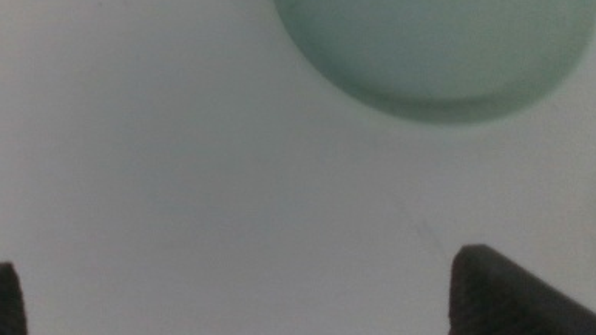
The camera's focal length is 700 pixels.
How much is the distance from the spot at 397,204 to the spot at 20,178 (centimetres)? 20 cm
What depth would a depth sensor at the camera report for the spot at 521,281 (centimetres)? 10 cm
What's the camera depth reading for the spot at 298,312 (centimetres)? 35 cm
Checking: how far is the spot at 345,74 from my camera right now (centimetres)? 39 cm
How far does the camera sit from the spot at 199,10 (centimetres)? 39 cm
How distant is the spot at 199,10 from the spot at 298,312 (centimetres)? 17 cm
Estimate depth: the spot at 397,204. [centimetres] 37 cm
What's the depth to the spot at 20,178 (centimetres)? 35 cm
